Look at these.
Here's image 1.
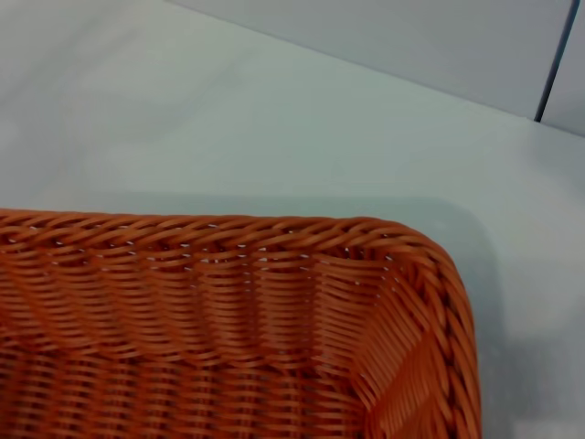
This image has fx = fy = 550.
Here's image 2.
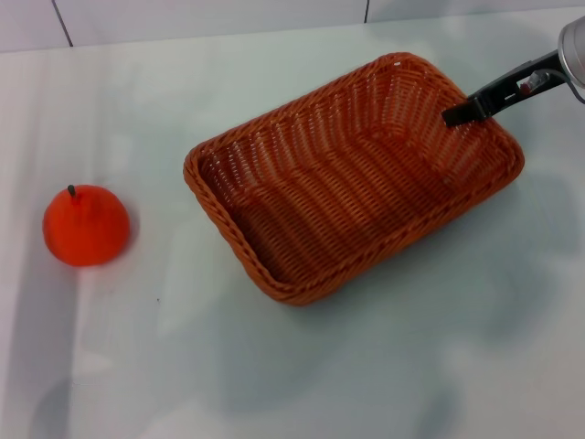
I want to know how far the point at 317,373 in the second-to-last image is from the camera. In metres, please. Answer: About 0.338 m.
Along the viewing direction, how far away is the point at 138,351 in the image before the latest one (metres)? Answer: About 0.348 m.
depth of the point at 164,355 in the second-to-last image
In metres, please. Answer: About 0.348 m.
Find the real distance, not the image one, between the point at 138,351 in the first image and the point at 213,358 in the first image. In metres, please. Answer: About 0.048 m.
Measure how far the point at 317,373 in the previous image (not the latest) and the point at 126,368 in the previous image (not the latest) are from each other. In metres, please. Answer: About 0.121 m.
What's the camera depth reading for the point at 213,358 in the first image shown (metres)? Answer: About 0.343 m.
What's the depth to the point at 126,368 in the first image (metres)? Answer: About 0.351 m.
